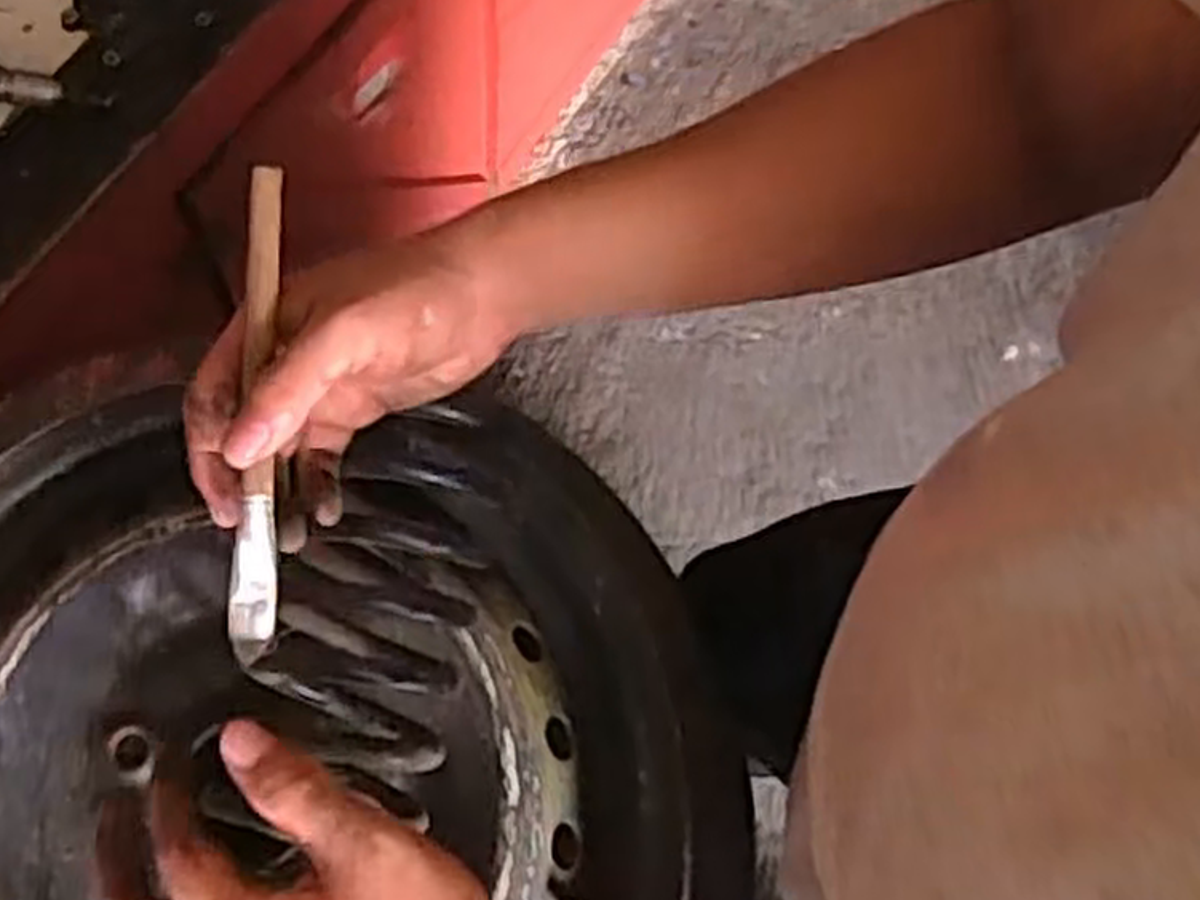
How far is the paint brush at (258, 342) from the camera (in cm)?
41.5
